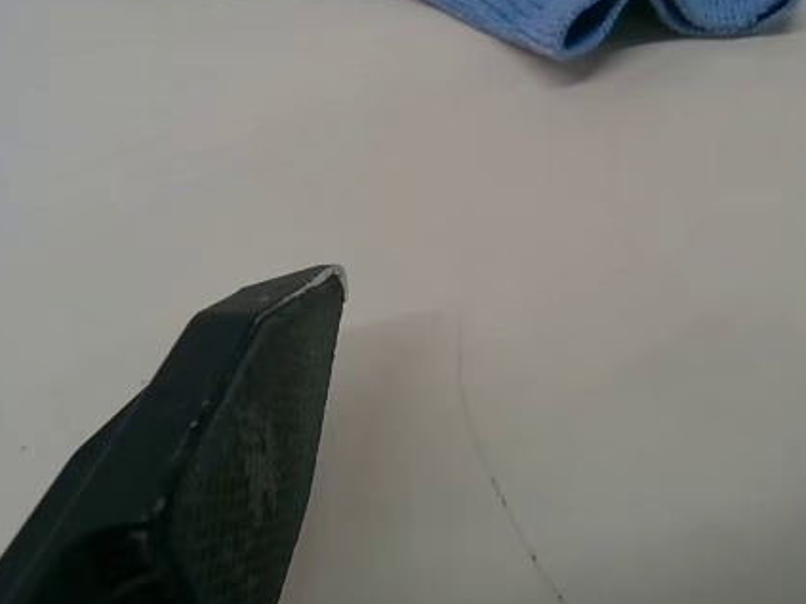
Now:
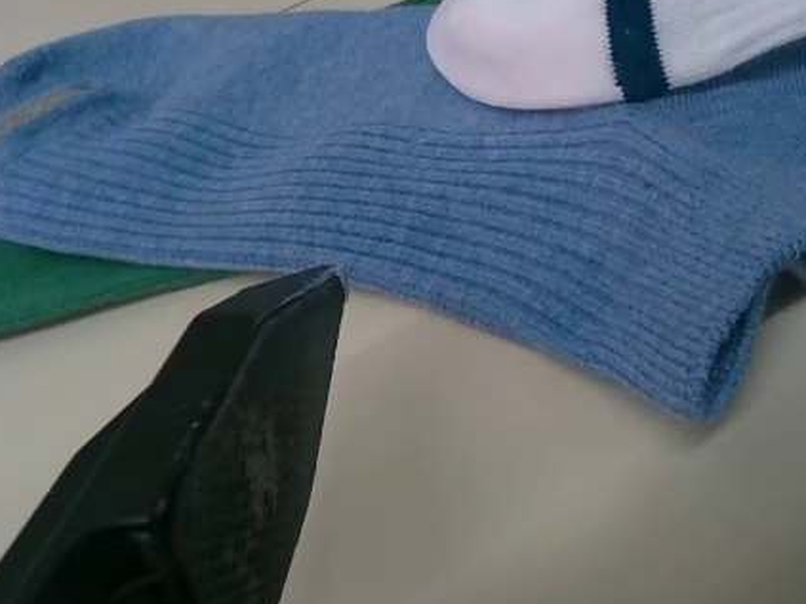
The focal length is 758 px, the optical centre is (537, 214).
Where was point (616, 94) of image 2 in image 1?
out of view
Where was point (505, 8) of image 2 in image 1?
out of view
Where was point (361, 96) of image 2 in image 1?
out of view
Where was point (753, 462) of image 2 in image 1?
[589, 101]
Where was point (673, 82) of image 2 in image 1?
out of view
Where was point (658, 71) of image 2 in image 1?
out of view
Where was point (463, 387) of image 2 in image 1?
[437, 44]
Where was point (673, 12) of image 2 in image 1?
out of view
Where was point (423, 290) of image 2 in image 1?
out of view
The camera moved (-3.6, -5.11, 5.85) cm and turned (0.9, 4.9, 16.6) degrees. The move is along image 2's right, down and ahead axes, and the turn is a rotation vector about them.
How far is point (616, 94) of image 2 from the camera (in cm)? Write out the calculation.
Same point in image 1: out of view, so can't triangulate
Depth by eye ≈ 12.7 cm
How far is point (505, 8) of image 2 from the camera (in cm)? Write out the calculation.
Same point in image 1: out of view, so can't triangulate
Depth by eye ≈ 13.9 cm
